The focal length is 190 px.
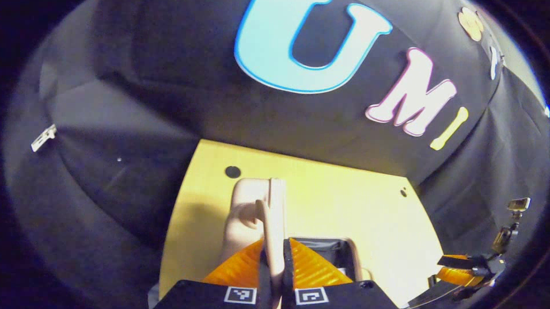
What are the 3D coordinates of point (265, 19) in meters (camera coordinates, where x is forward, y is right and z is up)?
(0.250, -0.019, 0.281)

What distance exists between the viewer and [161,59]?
30.9 centimetres

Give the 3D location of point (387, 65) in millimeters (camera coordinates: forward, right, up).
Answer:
(361, 289, 266)

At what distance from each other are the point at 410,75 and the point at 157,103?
2.353ft

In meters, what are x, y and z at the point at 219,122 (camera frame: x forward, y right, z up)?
(0.512, -0.162, 0.107)

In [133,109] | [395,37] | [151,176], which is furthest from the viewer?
[151,176]

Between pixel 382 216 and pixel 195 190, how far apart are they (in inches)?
26.84

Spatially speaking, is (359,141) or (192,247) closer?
(192,247)

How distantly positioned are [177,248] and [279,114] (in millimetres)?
473

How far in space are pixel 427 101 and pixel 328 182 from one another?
50.8 centimetres

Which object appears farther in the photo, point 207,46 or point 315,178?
point 315,178

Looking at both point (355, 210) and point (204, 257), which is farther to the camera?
point (355, 210)

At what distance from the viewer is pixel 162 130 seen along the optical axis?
0.51 meters

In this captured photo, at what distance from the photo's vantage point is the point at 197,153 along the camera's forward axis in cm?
59.6

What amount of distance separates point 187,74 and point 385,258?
849 mm

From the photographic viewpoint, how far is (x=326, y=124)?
1.715 feet

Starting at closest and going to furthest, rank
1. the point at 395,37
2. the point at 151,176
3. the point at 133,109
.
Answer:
the point at 395,37, the point at 133,109, the point at 151,176

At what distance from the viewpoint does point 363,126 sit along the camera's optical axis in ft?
1.76

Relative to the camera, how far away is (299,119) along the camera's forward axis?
507 millimetres

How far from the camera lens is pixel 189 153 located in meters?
0.65

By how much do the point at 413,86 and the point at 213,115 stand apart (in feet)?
1.97

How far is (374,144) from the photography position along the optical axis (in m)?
0.61

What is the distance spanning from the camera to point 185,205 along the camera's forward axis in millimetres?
442
